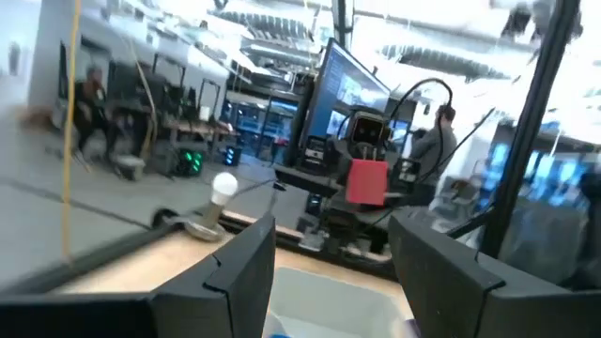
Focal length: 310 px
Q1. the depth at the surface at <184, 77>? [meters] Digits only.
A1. 4.995

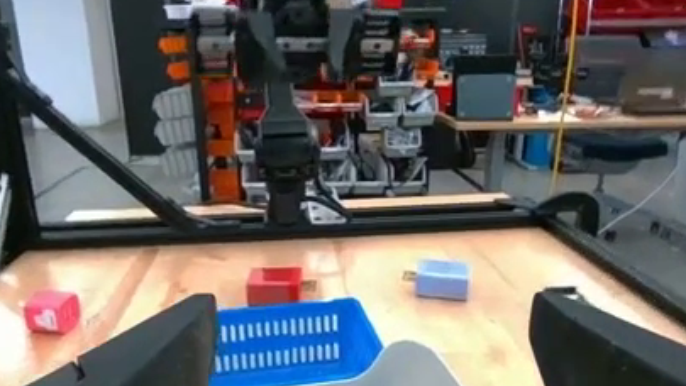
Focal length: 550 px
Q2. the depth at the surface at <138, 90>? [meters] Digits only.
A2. 4.103

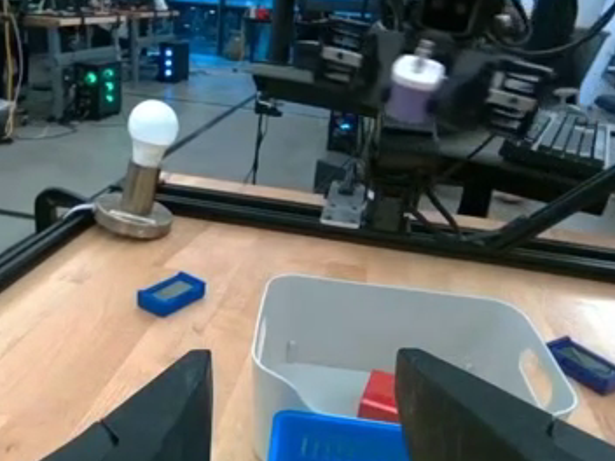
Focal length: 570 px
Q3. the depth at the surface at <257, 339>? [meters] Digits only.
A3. 0.366

